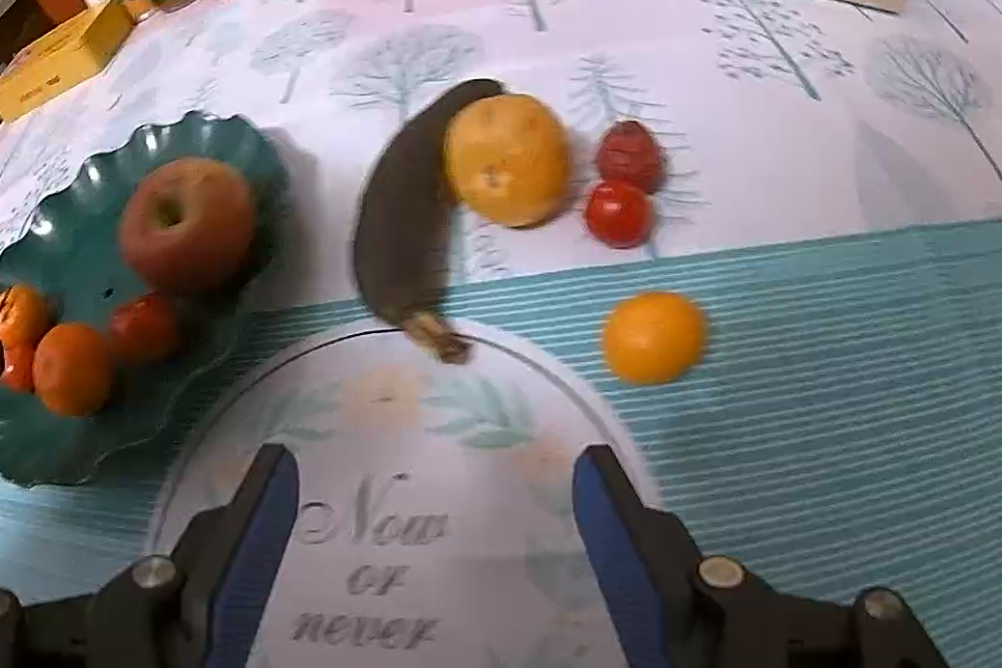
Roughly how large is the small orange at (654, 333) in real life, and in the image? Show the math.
Real size ≈ 3.0 cm
Endpoints: (654, 292), (654, 383)
Apparent size = 383 - 292 = 91 px
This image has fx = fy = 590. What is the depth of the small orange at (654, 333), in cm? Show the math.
Depth = focal length * real size / apparent size = 590 * 3.0 / 91 = 19.5 cm
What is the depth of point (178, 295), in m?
0.26
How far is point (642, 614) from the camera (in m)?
0.07
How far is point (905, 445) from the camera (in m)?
0.16
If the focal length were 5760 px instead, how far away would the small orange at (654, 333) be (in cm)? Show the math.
Depth = focal length * real size / apparent size = 5760 * 3.0 / 91 = 189.9 cm
